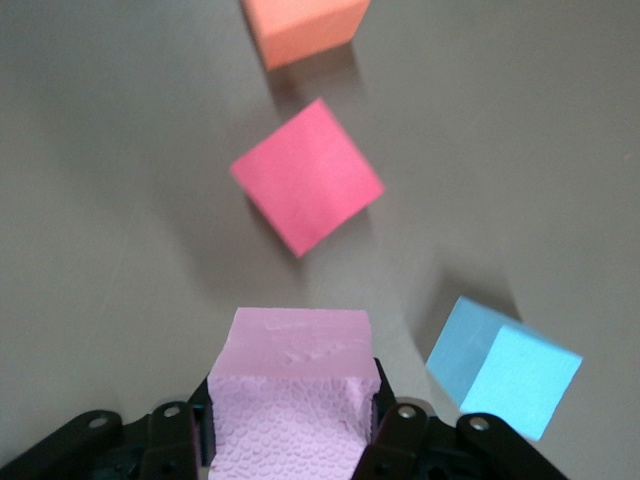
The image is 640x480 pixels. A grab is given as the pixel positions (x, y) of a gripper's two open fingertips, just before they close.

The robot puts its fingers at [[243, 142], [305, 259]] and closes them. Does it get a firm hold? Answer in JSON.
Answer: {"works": true}

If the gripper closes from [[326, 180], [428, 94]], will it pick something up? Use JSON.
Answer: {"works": false, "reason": "finger_hits_object"}

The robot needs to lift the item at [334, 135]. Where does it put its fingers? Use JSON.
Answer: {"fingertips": [[253, 221], [359, 139]]}

